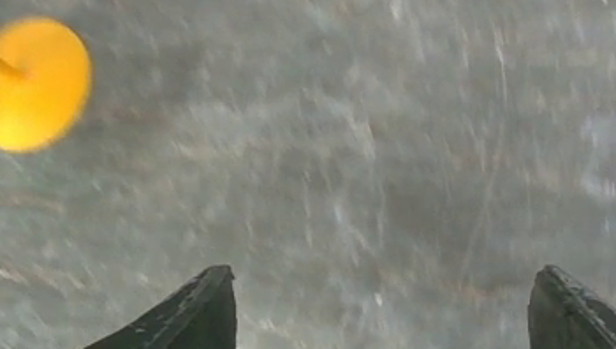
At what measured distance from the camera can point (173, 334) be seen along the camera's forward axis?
0.108m

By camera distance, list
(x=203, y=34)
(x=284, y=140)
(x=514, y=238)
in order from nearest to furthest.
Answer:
(x=514, y=238) < (x=284, y=140) < (x=203, y=34)

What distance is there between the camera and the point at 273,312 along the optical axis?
1.190ft

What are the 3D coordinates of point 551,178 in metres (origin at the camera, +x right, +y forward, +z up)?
(0.113, 0.341, -0.002)

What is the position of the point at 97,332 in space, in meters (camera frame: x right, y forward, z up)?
(-0.102, 0.384, -0.078)

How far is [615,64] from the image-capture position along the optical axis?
0.346 metres

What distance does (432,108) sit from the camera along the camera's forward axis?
0.365m

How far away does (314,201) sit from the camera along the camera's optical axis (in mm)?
371

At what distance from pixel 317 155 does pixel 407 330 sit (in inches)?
3.75

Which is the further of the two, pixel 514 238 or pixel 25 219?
pixel 25 219

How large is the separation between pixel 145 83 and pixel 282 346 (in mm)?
157

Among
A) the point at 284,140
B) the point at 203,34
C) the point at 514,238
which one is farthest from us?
the point at 203,34

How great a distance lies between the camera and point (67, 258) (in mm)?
400

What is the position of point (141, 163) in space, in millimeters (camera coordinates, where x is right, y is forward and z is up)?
(-84, 401, 6)

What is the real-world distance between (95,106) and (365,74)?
0.145 metres

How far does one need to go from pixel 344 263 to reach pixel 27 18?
231 mm

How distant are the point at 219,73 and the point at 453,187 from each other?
0.137 metres

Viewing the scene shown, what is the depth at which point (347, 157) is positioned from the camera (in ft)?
1.218

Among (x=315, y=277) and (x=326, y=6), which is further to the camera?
(x=326, y=6)

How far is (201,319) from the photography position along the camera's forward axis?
0.121m

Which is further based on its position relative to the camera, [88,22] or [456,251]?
[88,22]

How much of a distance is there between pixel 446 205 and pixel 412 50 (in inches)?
3.17

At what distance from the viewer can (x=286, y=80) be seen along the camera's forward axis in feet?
1.281
